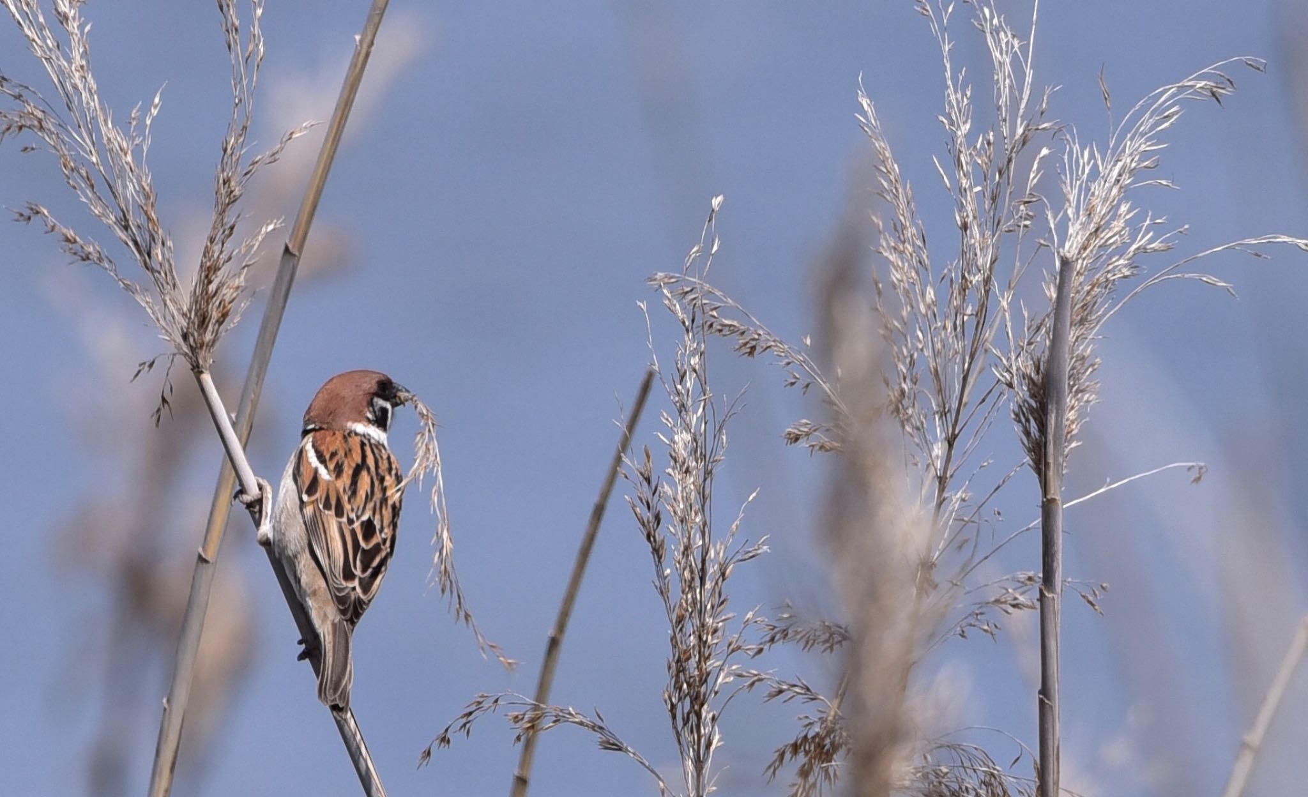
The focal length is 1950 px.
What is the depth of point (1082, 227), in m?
0.477
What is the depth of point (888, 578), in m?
0.394
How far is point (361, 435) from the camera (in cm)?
78.7
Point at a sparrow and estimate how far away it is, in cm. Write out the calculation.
Location: (338, 517)
Endpoints: (322, 700), (353, 370)
Span in pixels = √((353 - 322)² + (700 - 370)²) = 331 px
Physical span ≈ 12.5 cm
Distance from the camera = focal length × physical span / span in pixels = 1950 × 12.5 / 331 = 73.6 cm
